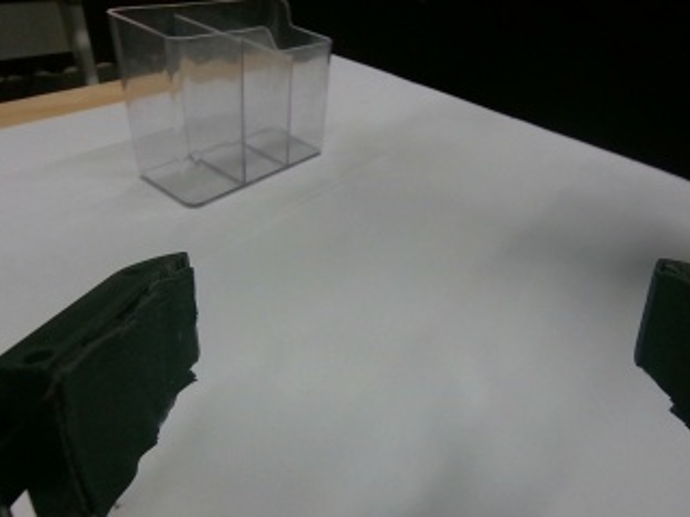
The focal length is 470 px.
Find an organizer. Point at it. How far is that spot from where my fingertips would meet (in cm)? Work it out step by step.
Where the fingertips would meet: at (412, 290), depth ≈ 11.4 cm
Organizer: at (223, 70), depth ≈ 26.5 cm
Ahead = object depth - fingertip depth = 26.5 - 11.4 = 15.1 cm
Right of the fingertips ≈ -9.5 cm
Down from the fingertips ≈ -11.5 cm
Distance = √(ahead² + right² + down²) = √(15.1² + (-9.5)² + (-11.5)²) = 21.2 cm
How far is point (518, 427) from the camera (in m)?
0.201
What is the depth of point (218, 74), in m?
0.263
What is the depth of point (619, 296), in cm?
28.5
